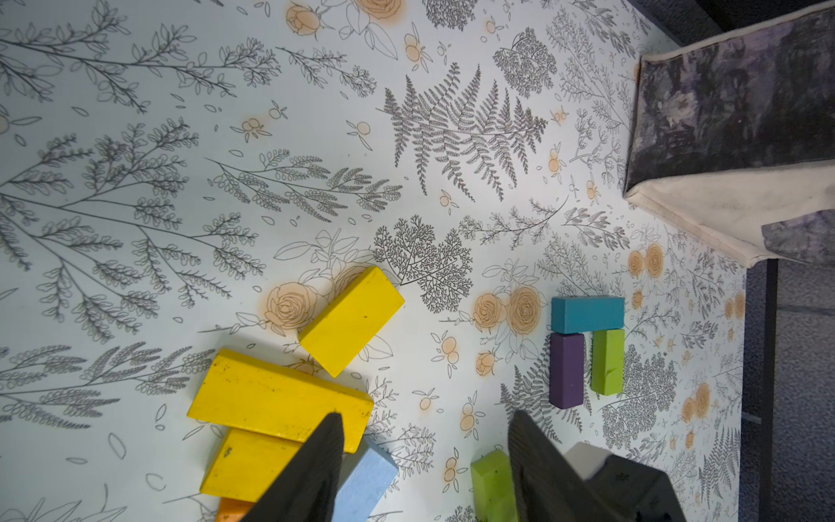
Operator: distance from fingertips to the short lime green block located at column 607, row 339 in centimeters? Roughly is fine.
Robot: 27 centimeters away.
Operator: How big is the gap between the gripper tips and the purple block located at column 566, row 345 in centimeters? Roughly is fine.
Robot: Estimated at 21 centimeters.
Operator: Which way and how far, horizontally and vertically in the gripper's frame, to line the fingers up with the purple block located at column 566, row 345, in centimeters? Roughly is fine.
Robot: Aligning the claw with the purple block located at column 566, row 345 in the gripper frame takes 13 centimeters right and 9 centimeters down.
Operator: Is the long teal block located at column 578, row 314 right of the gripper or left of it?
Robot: Confirmed: right.
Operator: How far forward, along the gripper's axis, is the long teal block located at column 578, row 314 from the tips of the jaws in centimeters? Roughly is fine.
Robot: Something like 16 centimeters.
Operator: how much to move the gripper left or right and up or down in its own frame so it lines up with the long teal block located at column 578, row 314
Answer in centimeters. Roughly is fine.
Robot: It's 14 centimeters right and 7 centimeters down in the gripper's frame.
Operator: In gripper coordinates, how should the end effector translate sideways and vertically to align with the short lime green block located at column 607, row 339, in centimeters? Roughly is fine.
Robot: You'd move 18 centimeters right and 11 centimeters down.
